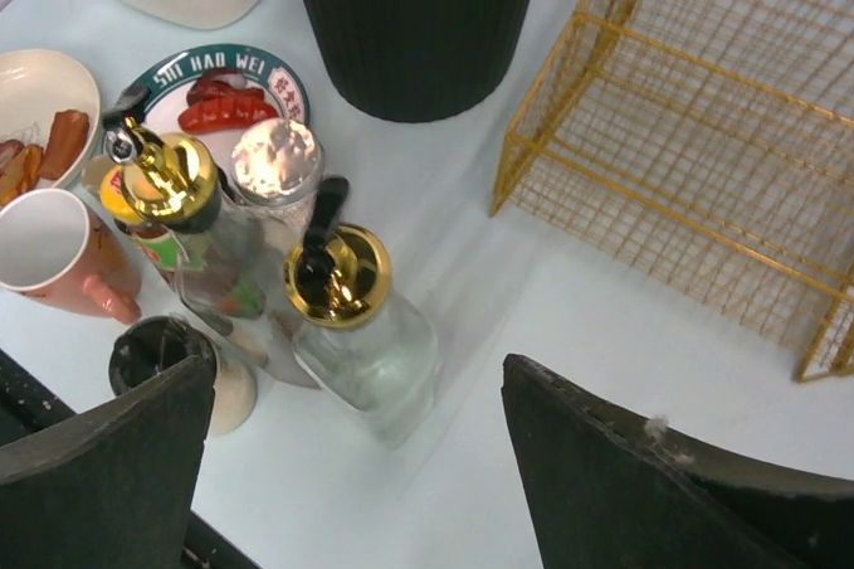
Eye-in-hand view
- Assuming identical actual sizes, which would cover more pixels: the silver-lidded jar or the shaker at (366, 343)?
- The shaker
- A box must be placed so both the silver-lidded jar and the mug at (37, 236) are to its left in the image. Which one should it sit just beside, the mug or the silver-lidded jar?
- The silver-lidded jar
- If you counted objects on each side of the photo's vertical midline, which side's count, right or left, would leave out the mug?
- Right
- Calling sorted(objects, key=lambda o: o.y) on pixel coordinates with y pointing down, which is first, the shaker or the mug?
- The mug
- Cropping in from just one edge, from which edge, top or bottom, would the shaker survive longer than the mug?
- Top
- First claim: the shaker is nearer the camera than the mug. Second claim: the mug is nearer the camera than the shaker. Which is true, the first claim or the second claim?
- The first claim
